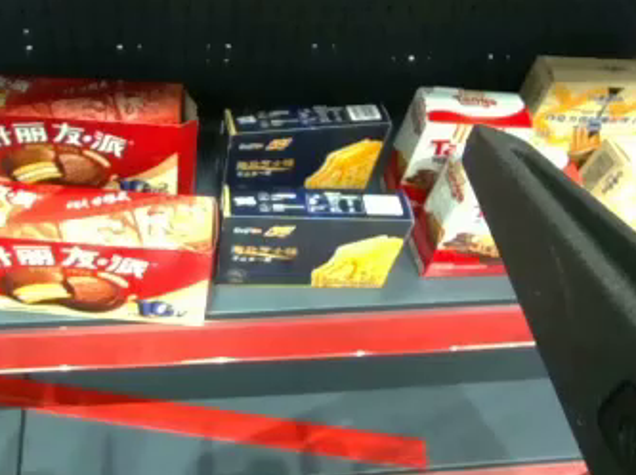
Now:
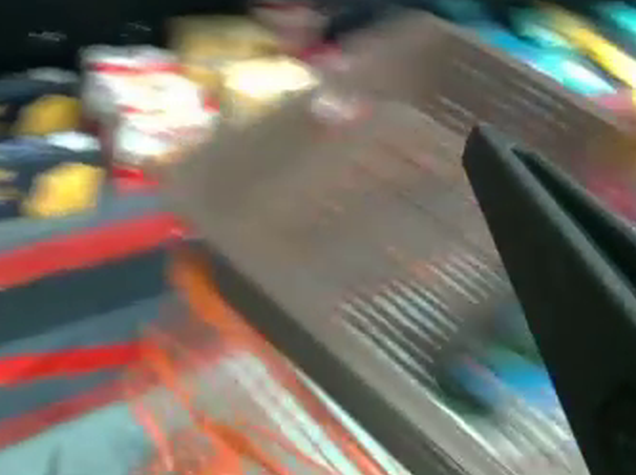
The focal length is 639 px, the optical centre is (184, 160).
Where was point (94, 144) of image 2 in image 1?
[399, 207]
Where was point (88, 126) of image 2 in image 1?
[397, 185]
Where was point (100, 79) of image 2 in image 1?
[424, 126]
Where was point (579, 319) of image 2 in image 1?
on the gripper
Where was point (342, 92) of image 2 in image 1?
out of view
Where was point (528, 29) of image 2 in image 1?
out of view
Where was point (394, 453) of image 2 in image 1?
out of view
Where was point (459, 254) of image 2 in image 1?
out of view
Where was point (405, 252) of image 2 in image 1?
out of view
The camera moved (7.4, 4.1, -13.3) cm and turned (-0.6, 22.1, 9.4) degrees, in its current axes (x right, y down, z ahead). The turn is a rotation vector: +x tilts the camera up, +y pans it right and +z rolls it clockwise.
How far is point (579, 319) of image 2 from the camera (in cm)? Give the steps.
Same point in image 1: it moves with the camera, so can't triangulate
Depth: about 9.0 cm
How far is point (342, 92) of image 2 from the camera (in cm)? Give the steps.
Same point in image 1: out of view, so can't triangulate
Depth: about 46.9 cm
